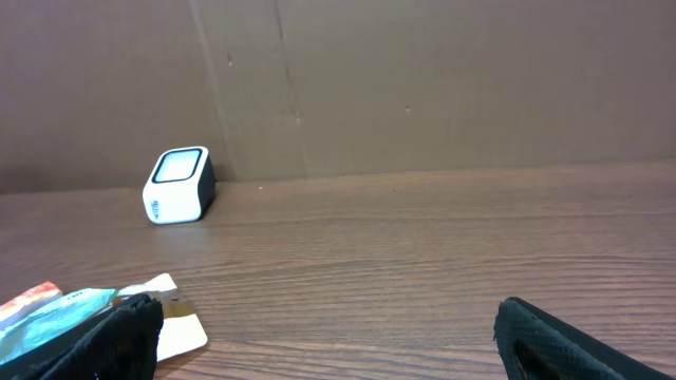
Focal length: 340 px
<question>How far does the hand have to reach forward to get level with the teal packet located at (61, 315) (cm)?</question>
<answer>16.1cm</answer>
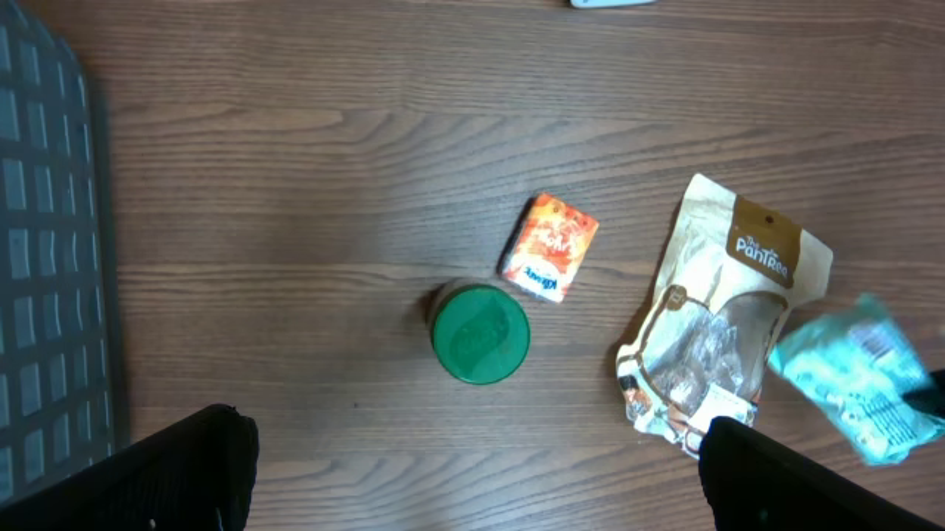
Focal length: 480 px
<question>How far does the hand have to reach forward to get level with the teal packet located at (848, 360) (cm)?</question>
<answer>19.1cm</answer>
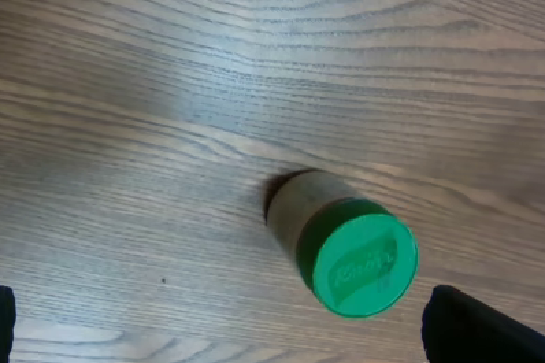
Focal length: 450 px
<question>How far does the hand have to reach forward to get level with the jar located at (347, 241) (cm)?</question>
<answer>12.7cm</answer>
